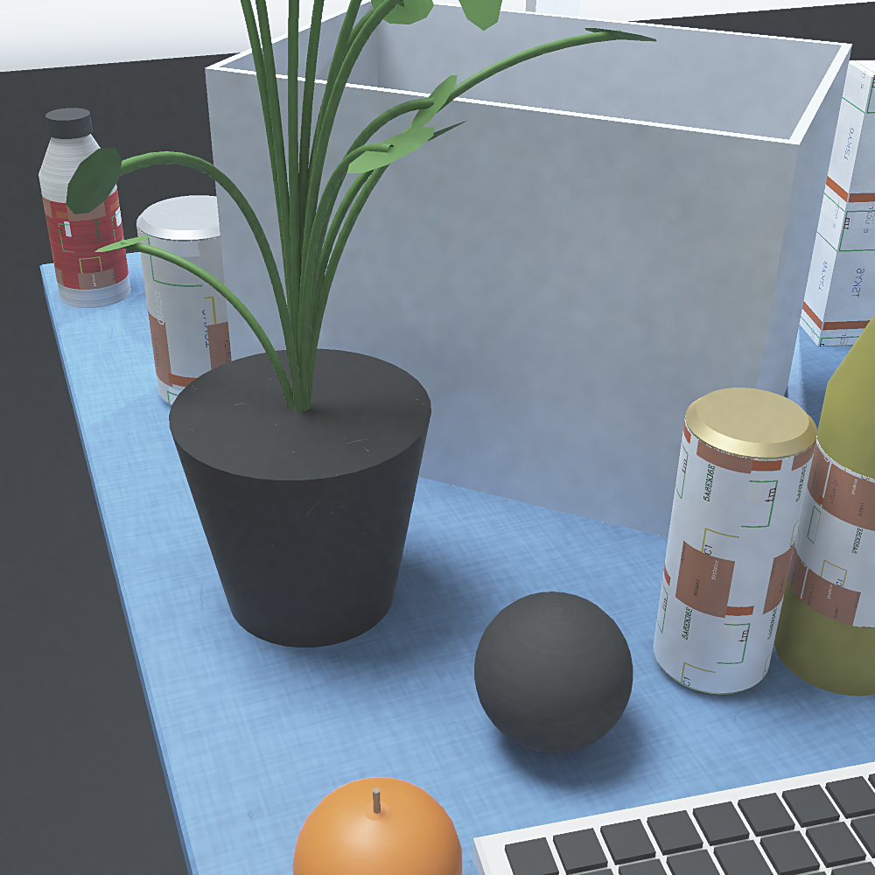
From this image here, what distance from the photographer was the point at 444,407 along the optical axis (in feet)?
2.145

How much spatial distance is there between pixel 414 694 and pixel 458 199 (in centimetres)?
24.1

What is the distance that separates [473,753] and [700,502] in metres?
0.143

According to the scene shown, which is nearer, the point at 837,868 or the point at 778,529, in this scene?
the point at 837,868

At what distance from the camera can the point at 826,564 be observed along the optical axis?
0.510 meters

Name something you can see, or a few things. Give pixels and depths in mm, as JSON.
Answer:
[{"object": "bottle", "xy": [80, 232], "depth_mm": 841}, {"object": "can", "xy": [731, 537], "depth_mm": 485}]

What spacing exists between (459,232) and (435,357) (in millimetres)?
75

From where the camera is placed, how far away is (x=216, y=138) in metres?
0.627

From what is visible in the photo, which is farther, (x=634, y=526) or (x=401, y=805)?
(x=634, y=526)

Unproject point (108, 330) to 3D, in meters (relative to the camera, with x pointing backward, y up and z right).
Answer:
(-0.842, 0.076, -0.234)

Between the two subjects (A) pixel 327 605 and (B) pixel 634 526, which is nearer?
(A) pixel 327 605

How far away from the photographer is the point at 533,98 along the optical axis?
75.2 cm

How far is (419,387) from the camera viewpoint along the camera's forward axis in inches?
21.91

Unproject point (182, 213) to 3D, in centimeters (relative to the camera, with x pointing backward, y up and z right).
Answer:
(-70.3, 13.3, -15.2)

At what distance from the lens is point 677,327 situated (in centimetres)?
57.5

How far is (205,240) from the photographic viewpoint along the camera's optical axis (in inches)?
26.81

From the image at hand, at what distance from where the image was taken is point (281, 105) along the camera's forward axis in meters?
0.602

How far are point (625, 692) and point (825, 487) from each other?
0.121 meters
